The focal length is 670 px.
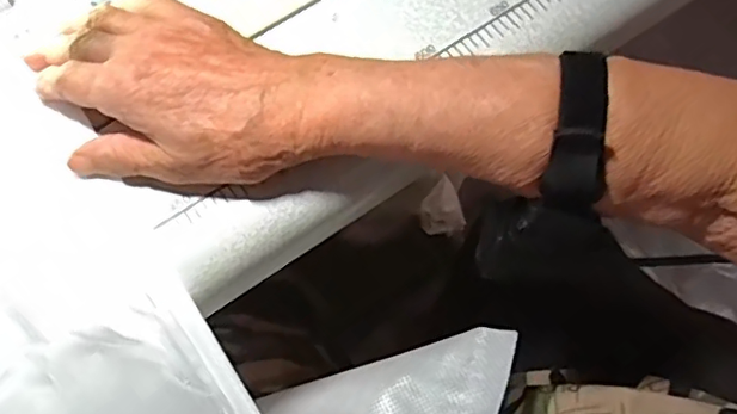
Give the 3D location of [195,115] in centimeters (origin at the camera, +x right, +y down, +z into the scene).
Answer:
(-7.9, -4.2, 30.3)

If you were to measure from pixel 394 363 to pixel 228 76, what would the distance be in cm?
23.8

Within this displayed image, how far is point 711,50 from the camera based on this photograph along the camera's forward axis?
0.80 meters

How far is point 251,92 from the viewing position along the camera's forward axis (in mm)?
303

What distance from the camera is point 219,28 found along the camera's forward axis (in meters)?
0.33

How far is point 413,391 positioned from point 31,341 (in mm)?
226

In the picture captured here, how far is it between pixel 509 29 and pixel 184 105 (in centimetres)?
18.2

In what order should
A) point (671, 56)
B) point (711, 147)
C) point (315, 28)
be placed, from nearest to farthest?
point (711, 147)
point (315, 28)
point (671, 56)

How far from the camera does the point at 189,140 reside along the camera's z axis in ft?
1.00

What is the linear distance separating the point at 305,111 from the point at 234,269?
8.9 cm

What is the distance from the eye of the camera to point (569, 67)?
306mm

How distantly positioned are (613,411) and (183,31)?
33.8 centimetres

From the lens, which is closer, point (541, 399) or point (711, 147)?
point (711, 147)

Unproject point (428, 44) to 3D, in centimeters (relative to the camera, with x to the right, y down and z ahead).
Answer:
(3.2, -8.9, 36.4)

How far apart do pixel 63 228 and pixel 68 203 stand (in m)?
0.01

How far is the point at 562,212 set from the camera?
31.7 centimetres

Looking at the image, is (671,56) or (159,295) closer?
(159,295)

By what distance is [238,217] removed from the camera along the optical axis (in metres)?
0.33

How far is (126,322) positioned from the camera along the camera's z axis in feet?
1.02

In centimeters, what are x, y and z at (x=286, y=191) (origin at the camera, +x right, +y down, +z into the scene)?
(-4.2, -0.8, 33.7)

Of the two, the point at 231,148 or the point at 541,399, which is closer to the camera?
the point at 231,148

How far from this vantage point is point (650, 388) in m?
0.44

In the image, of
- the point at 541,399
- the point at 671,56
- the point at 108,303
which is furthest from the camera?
the point at 671,56
